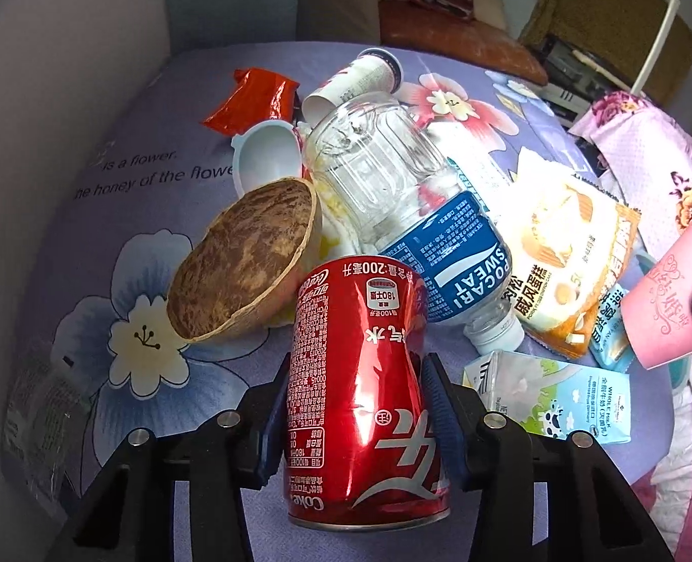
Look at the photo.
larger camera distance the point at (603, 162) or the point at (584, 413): The point at (603, 162).
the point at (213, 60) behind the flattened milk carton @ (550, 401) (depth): 199 millimetres.
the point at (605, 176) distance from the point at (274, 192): 819 millimetres.
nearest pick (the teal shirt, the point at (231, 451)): Teal shirt not found.
